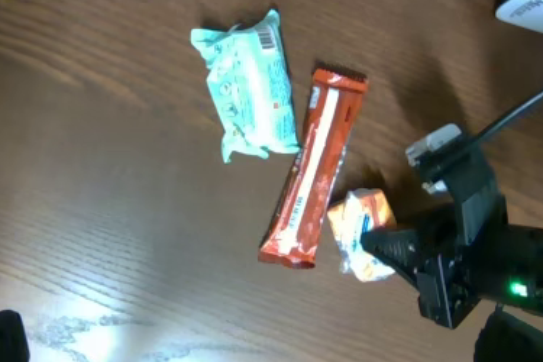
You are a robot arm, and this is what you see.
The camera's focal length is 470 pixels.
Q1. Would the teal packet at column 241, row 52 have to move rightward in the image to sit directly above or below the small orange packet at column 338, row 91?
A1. yes

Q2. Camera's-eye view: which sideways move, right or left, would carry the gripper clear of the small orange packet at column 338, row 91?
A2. left

